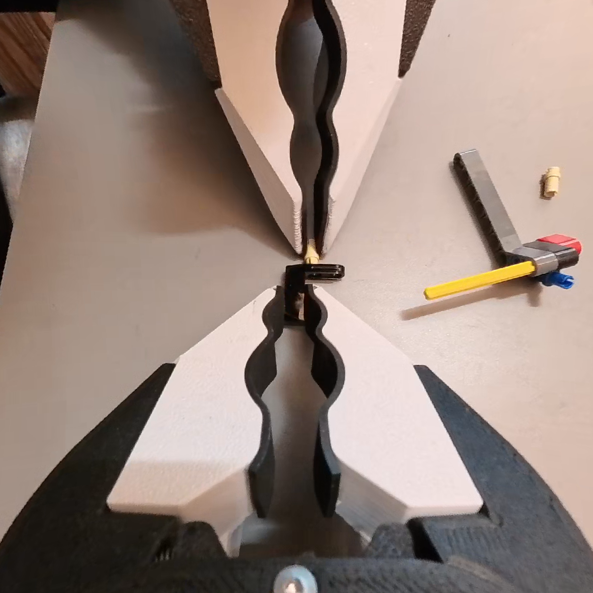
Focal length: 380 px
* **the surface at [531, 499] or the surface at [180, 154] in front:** the surface at [531, 499]
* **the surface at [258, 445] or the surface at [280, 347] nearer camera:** the surface at [258, 445]
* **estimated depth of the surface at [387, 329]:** 5.9 inches
